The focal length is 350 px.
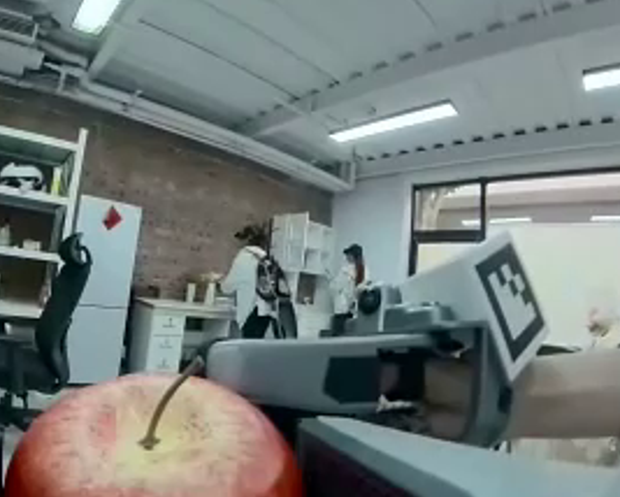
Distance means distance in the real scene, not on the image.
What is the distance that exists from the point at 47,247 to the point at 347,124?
11.738 ft

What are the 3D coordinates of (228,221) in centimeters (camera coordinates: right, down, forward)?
(-94.8, -32.7, 418.6)

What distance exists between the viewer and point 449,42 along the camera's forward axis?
273.1 cm

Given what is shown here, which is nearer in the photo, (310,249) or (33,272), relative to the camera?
(33,272)

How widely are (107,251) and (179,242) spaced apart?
4.125 feet

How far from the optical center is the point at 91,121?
111.51 inches

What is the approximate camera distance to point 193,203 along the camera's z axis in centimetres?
379.7

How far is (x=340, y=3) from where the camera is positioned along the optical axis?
2321 millimetres

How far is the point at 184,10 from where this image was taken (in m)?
2.226

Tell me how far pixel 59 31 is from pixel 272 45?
5.939 feet

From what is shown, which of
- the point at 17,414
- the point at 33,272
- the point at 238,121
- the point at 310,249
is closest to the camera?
the point at 17,414

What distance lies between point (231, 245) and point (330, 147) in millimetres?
1943

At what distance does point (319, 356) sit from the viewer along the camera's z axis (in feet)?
0.504

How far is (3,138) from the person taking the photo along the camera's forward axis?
182.2 cm

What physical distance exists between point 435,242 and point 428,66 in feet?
9.095

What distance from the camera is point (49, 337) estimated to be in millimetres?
1402

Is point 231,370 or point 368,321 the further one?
point 368,321

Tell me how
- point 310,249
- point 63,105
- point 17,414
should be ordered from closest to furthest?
point 17,414, point 63,105, point 310,249

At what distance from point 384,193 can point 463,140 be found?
135.7 centimetres

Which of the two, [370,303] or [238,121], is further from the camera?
[238,121]

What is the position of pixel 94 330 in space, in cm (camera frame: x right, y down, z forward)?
(-161.4, 66.2, 230.6)

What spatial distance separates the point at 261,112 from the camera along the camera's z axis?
3.947 meters

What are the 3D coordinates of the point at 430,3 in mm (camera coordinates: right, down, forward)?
(950, -1631, 2310)
